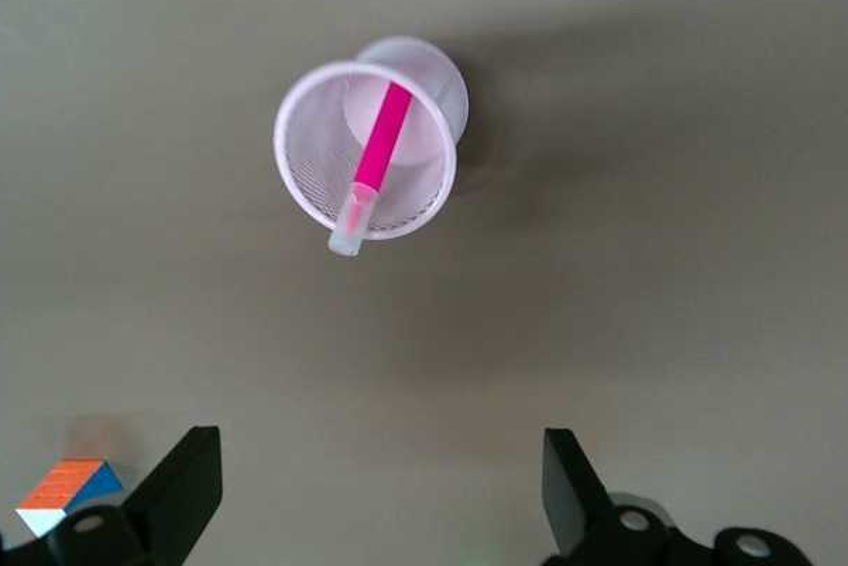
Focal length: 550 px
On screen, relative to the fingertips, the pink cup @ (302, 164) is higher.
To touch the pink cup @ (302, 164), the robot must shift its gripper 5 cm left, 9 cm up and 13 cm forward.
